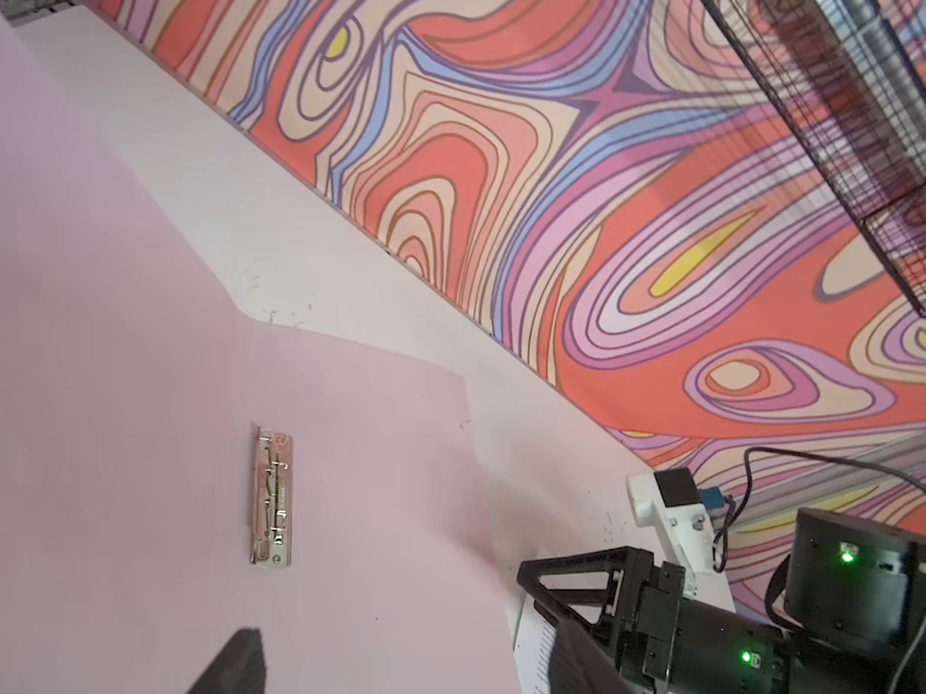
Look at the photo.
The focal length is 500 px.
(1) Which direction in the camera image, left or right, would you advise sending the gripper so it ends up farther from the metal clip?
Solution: right
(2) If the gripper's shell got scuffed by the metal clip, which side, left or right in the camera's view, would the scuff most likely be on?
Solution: left
